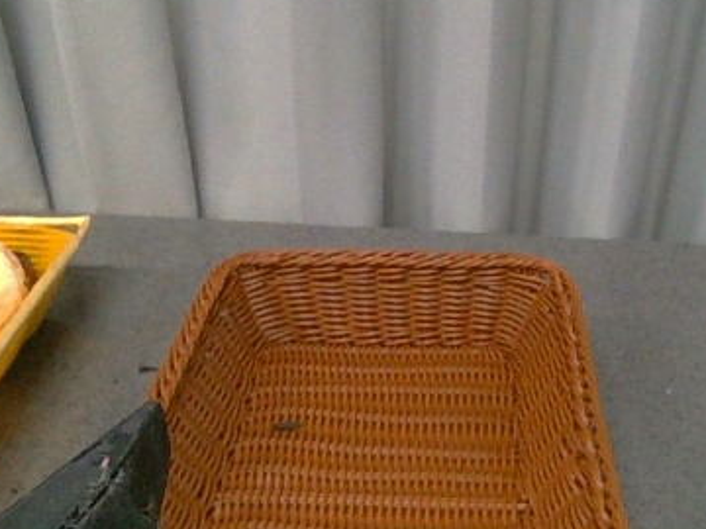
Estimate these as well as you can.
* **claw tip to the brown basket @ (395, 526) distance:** 33.5 centimeters
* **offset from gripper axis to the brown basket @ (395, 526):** 1.7 centimeters left, then 26.4 centimeters down
